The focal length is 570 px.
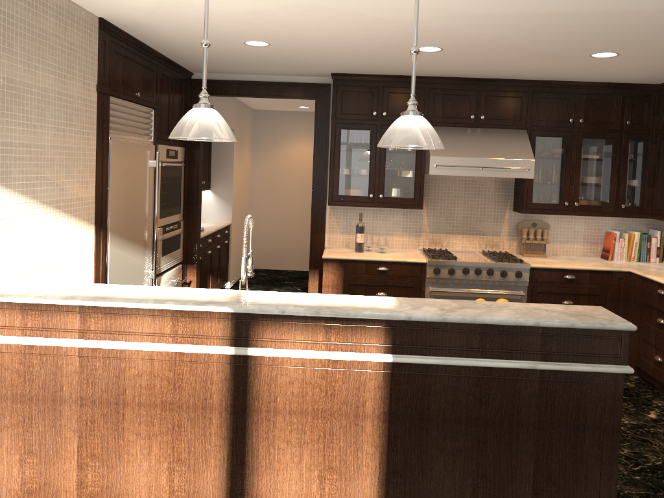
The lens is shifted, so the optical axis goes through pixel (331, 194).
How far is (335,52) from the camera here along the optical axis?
175 inches

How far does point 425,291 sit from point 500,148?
1456 millimetres

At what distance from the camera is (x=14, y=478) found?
2.55m

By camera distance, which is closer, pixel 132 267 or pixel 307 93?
pixel 132 267

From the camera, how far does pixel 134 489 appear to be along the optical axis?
8.31 ft

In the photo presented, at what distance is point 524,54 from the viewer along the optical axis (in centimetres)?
422

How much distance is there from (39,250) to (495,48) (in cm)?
319

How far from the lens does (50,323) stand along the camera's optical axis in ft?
8.24

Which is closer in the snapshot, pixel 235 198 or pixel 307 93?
pixel 307 93

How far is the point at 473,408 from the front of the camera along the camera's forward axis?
8.11 ft

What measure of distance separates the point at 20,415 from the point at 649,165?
5.33 meters

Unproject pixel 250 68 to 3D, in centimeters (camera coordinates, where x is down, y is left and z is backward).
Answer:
(-117, 75, -531)

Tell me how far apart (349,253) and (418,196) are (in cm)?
85

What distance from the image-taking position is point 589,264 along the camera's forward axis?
17.1ft

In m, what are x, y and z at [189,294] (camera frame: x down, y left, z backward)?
(0.46, 0.66, -2.64)

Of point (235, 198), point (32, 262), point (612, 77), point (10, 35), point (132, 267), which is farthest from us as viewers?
point (235, 198)

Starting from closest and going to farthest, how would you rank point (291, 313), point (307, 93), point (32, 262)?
point (291, 313)
point (32, 262)
point (307, 93)

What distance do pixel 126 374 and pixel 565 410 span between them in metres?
1.91

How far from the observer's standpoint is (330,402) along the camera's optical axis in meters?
2.49

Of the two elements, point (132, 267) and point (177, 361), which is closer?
point (177, 361)

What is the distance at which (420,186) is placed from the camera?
5427 mm

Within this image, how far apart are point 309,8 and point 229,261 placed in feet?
16.9

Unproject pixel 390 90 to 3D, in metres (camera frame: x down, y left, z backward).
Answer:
(-0.98, -0.55, -5.39)
